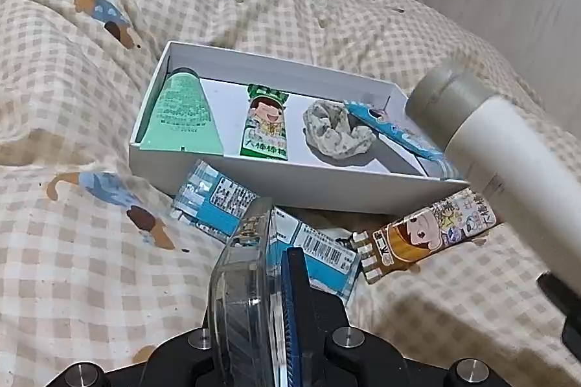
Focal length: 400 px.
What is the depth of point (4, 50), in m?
0.27
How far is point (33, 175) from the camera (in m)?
0.18
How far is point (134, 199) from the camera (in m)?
0.21
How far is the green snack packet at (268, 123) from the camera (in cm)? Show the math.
True size ≈ 3.8 cm
Edges: (245, 120), (285, 126)
Apparent size = √((285 - 245)² + (126 - 120)²) = 40 px
Depth = focal length × true size / apparent size = 400 × 3.8 / 40 = 38.0 cm
